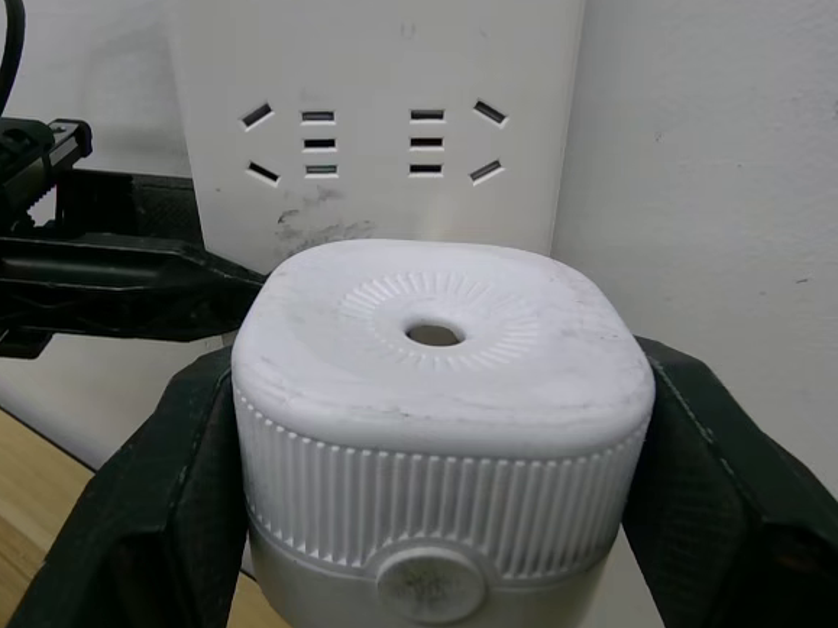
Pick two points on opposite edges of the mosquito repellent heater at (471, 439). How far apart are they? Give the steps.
Real size ≈ 5.0 cm
Edge pixels: (239, 439), (644, 439)
Apparent size = 644 − 239 = 405 px
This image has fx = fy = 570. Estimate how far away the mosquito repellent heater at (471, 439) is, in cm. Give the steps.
Distance = focal length × real size ÷ apparent size = 570 × 5.0 ÷ 405 = 7.0 cm
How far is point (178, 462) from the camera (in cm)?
6.3
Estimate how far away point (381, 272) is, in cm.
9.8
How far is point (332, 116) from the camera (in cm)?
11.0
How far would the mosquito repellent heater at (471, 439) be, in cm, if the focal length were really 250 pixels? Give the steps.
Distance = focal length × real size ÷ apparent size = 250 × 5.0 ÷ 405 = 3.1 cm
